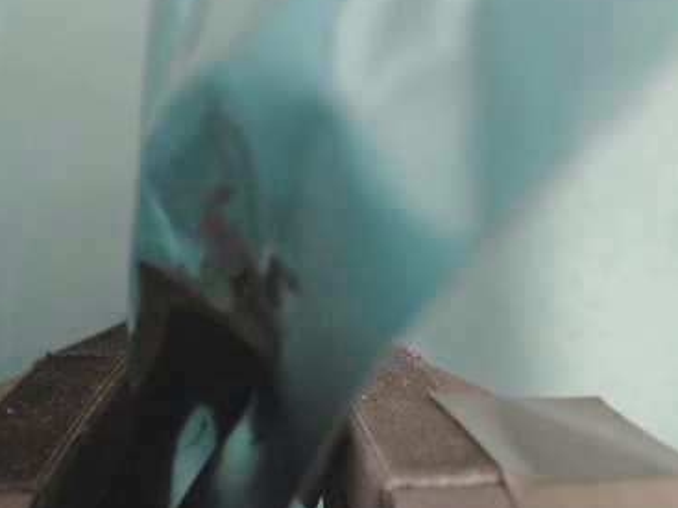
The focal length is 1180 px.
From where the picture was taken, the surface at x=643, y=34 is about 22.1 cm away.
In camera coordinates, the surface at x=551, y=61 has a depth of 21.5 cm.
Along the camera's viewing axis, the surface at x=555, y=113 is 20.8 cm out.
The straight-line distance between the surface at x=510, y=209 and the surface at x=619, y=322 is 2.8 cm.
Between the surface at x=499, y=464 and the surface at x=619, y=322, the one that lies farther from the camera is the surface at x=619, y=322.
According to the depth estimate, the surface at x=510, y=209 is 19.6 cm from the camera.
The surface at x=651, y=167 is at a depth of 19.8 cm.
